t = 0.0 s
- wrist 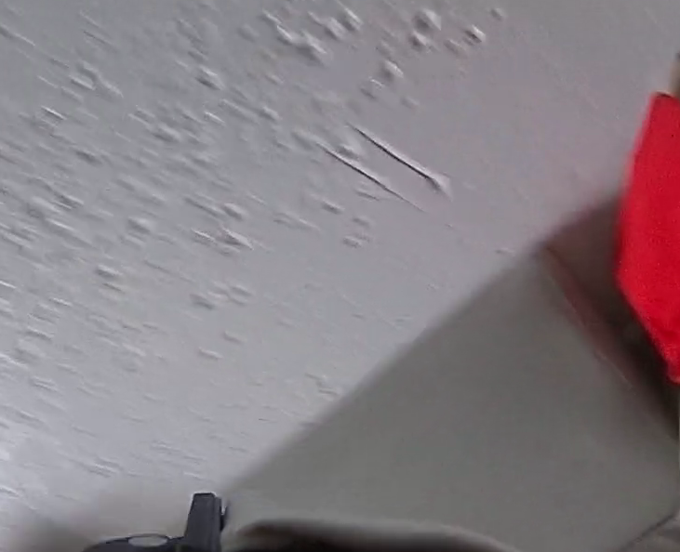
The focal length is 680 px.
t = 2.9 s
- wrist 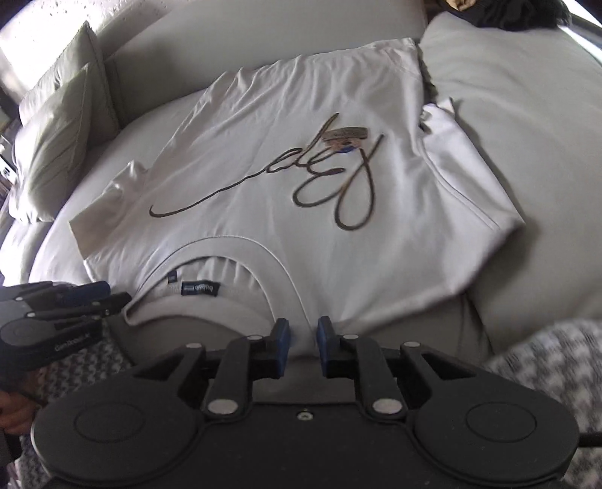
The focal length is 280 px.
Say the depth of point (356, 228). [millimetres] 197mm
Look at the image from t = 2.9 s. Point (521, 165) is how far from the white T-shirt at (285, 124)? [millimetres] 275mm
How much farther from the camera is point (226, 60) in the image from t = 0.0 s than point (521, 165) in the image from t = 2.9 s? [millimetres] 480mm
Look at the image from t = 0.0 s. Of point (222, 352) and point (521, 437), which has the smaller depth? Point (521, 437)
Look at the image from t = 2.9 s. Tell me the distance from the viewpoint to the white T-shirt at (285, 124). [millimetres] 329mm
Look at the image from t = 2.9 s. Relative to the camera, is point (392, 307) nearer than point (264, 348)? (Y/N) N
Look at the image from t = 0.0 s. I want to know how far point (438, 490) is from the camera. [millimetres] 640mm
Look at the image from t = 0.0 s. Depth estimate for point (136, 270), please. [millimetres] 725mm
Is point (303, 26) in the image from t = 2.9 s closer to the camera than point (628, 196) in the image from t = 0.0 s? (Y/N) Y
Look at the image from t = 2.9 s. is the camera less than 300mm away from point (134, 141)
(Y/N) N
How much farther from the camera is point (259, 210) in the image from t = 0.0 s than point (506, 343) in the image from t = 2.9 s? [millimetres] 551mm
